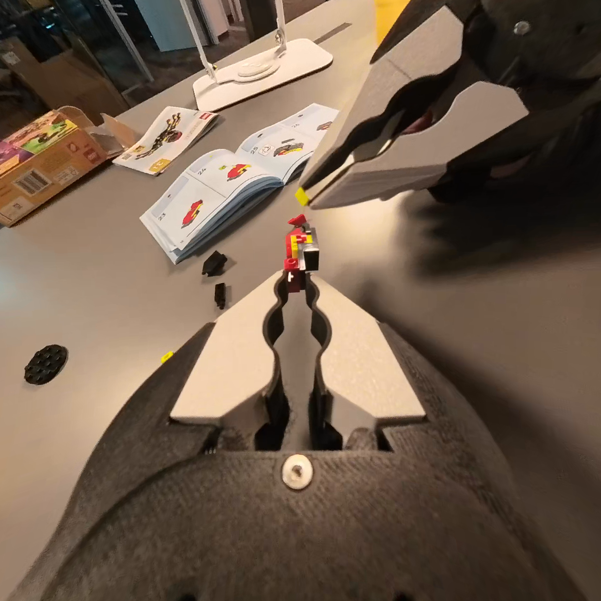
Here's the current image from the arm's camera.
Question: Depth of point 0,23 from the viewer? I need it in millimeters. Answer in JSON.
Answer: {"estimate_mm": 2932}

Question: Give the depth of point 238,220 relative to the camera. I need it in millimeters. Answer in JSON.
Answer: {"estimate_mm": 249}

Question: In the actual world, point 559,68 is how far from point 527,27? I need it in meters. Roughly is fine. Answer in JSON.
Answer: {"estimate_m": 0.02}

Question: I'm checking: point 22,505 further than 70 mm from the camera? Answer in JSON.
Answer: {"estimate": true}

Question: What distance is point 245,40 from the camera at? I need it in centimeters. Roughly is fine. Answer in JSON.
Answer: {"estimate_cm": 296}

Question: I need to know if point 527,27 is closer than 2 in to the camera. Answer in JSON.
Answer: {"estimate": false}

